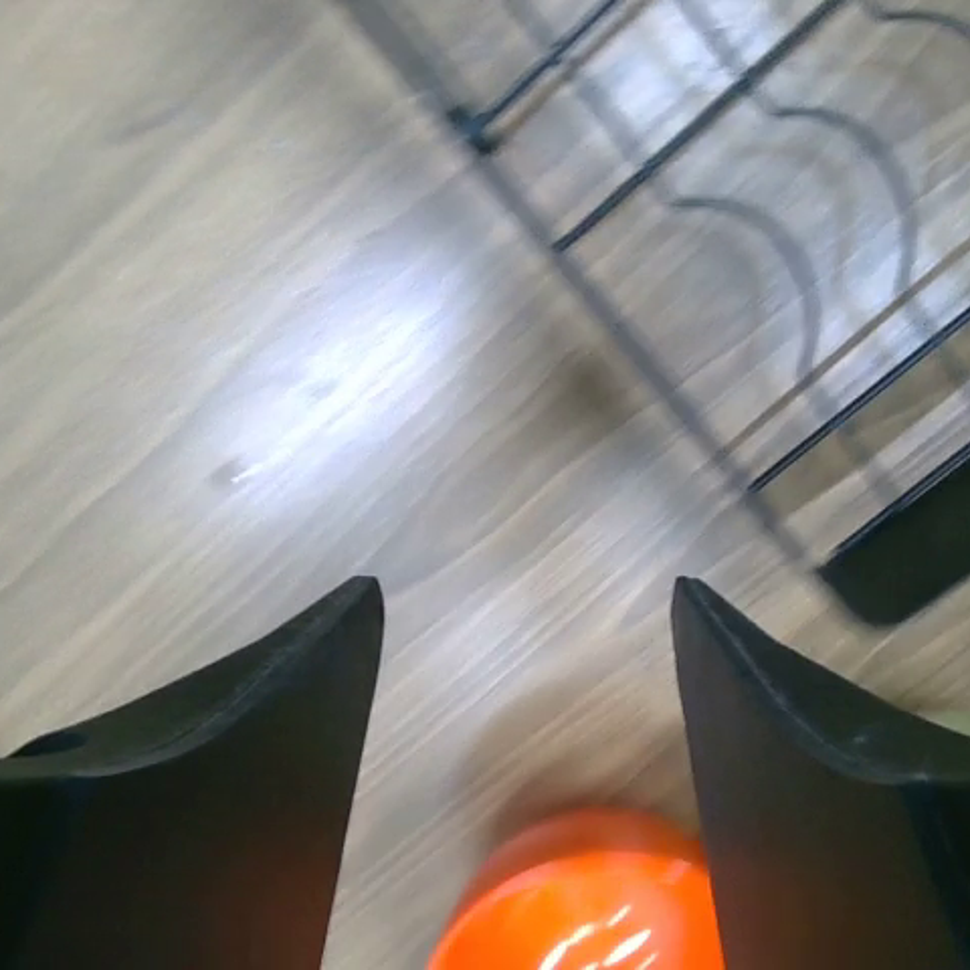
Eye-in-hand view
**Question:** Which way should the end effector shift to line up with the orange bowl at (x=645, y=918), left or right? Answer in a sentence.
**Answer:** To reach the orange bowl at (x=645, y=918), the hand has to go right.

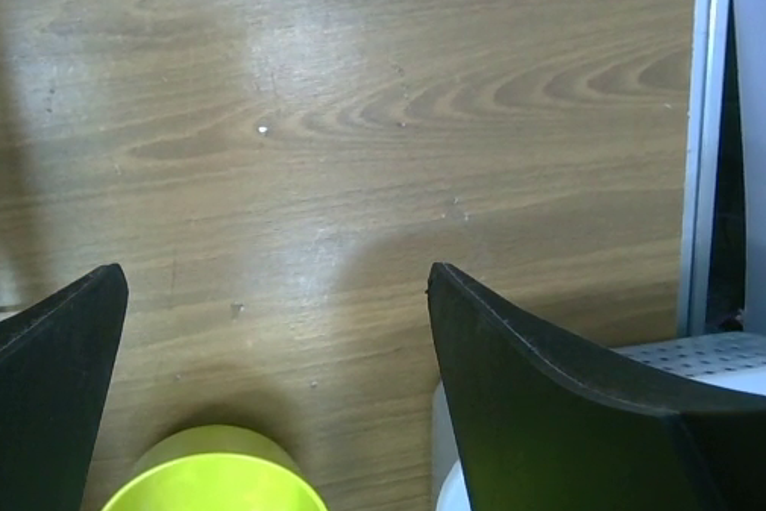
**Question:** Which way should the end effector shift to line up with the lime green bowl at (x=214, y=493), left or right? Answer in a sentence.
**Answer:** To reach the lime green bowl at (x=214, y=493), the hand has to go left.

